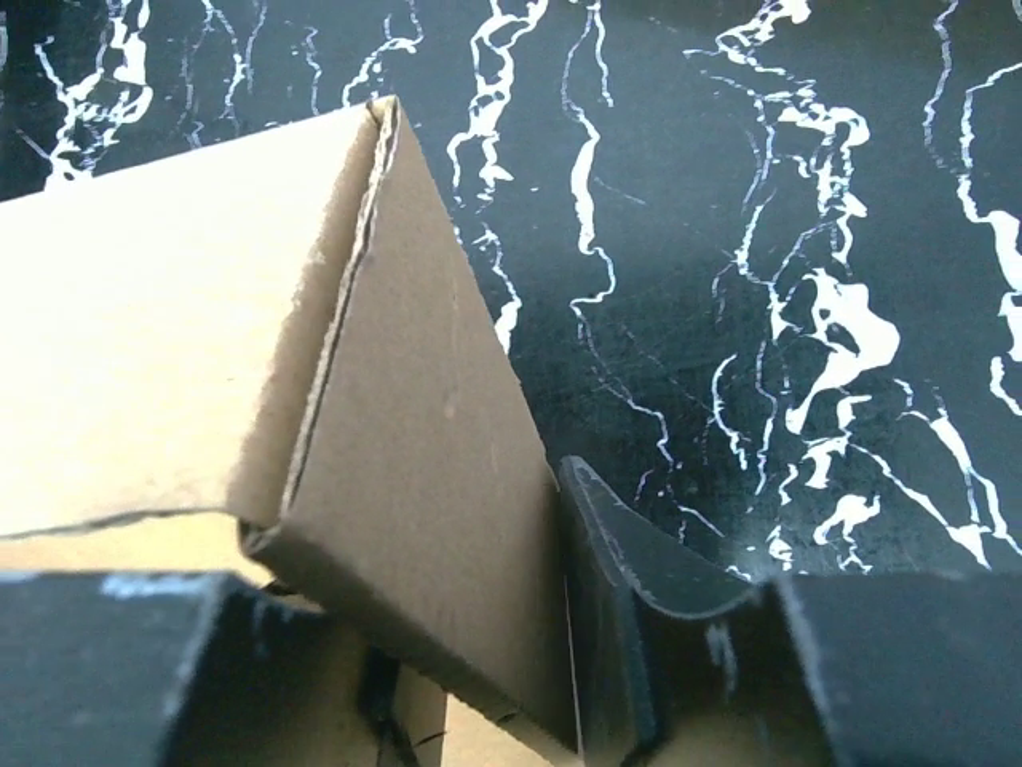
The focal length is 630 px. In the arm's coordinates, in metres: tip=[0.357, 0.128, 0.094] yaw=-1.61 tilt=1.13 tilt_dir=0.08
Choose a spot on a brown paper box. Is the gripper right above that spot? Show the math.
Brown paper box: pixel (249, 336)
Going straight down, the gripper lands at: (509, 471)
Offset right in the picture ≈ 0.000 m
Offset up in the picture ≈ 0.001 m
Picture right, in the arm's axes = (cos(yaw), sin(yaw)) = (cos(-1.61), sin(-1.61)) = (-0.039, -0.999)
Picture up, in the arm's axes = (-sin(yaw), cos(yaw)) = (0.999, -0.039)
Move = offset right × picture right + offset up × picture up = 0.000 × (-0.039, -0.999) + 0.001 × (0.999, -0.039) = (0.001, 0.000) m
Target = tip + move = (0.357, 0.128) + (0.001, 0.000) = (0.358, 0.128) m
Length of the move = √(0.001² + 0.000²) = 0.001 m
Lined up (within 0.02 m)? 0.001 < 0.02, so yes
